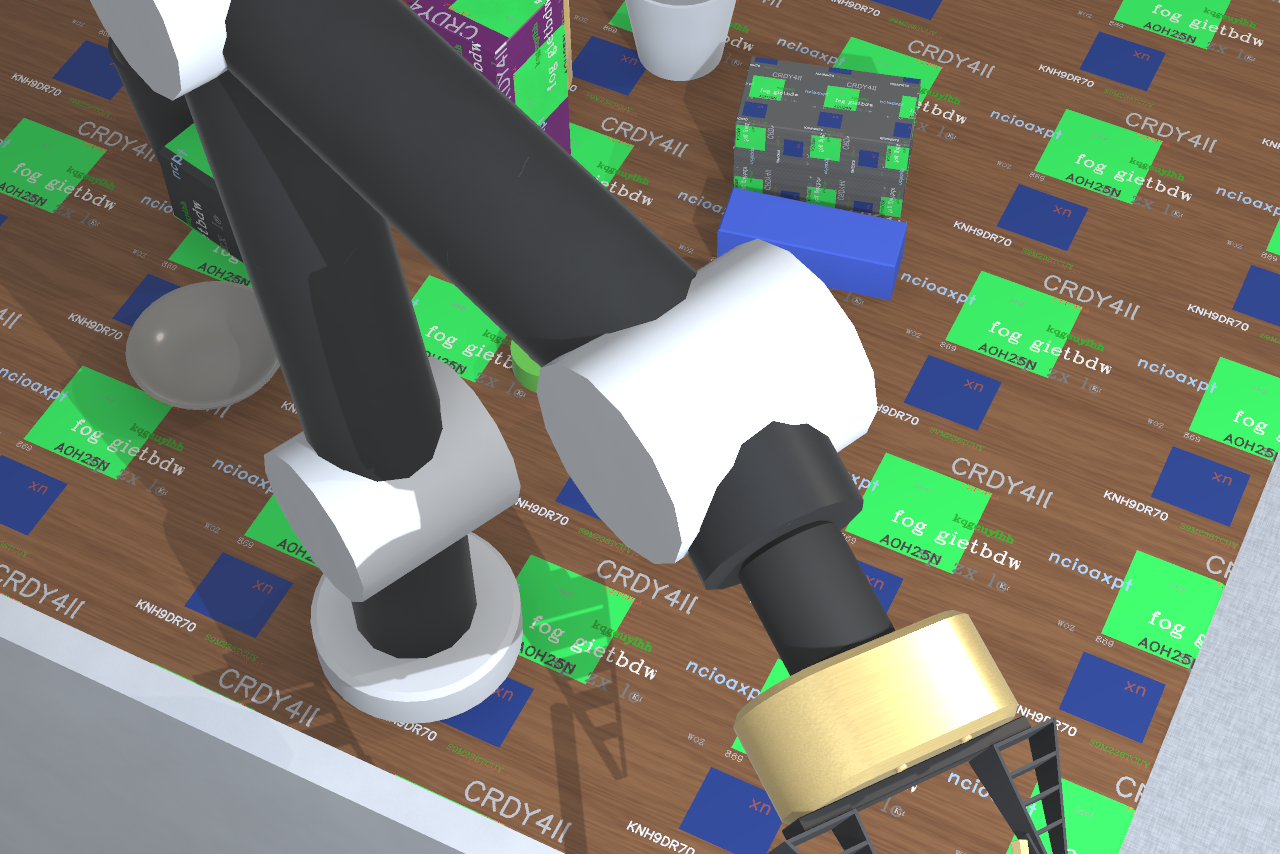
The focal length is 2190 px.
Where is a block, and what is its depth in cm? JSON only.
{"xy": [819, 239], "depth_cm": 149.2}
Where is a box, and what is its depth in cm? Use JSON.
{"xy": [825, 135], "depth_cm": 150.0}
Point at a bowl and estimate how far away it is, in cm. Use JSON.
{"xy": [202, 346], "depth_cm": 148.5}
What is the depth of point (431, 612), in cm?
127.1
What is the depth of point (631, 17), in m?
1.600
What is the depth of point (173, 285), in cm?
152.2
